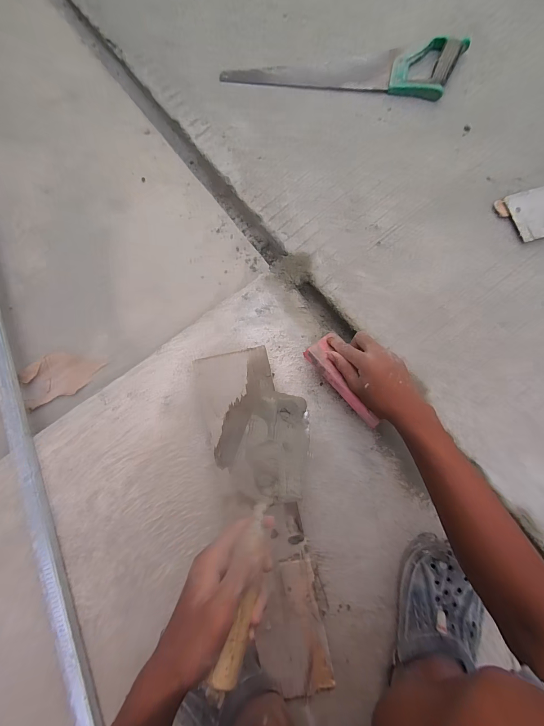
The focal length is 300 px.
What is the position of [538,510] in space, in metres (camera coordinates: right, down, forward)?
(0.413, 0.228, 0.460)

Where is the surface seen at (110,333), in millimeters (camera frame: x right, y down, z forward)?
(-296, -55, 544)

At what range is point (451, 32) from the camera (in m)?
0.570

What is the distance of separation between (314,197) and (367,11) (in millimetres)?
408

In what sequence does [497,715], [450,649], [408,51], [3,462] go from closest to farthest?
[497,715] → [450,649] → [3,462] → [408,51]

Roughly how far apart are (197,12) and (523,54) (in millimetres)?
654

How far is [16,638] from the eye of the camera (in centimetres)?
44.3

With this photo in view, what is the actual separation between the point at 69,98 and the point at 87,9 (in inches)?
9.45

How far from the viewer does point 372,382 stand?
1.310 ft

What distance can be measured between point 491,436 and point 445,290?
0.824 ft

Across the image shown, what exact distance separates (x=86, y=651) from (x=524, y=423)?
73.9 cm

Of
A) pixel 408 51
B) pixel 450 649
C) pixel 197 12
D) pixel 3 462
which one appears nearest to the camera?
pixel 450 649

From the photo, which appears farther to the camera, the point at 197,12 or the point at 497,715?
the point at 197,12

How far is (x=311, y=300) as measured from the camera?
0.555 metres

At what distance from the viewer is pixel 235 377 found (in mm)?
469

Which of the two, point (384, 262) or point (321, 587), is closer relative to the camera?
point (321, 587)

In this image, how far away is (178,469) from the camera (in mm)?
482

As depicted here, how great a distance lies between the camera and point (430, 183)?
0.537 meters

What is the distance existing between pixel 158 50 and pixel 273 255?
0.516 m

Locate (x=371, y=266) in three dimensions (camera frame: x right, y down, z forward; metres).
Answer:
(0.176, -0.172, 0.527)

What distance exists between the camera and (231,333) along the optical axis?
1.704 ft

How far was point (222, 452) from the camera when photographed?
1.489 ft

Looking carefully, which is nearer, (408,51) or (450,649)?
(450,649)
